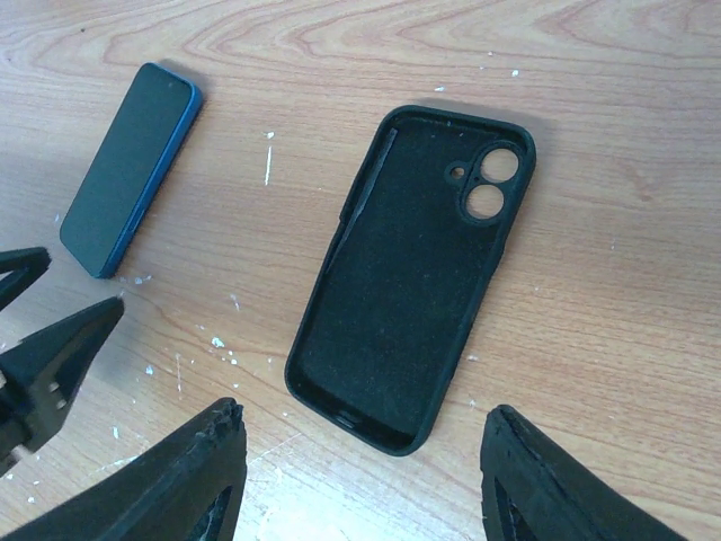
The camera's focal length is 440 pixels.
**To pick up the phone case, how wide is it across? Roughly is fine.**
8 centimeters

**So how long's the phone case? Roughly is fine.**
15 centimeters

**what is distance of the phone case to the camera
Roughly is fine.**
20 centimeters

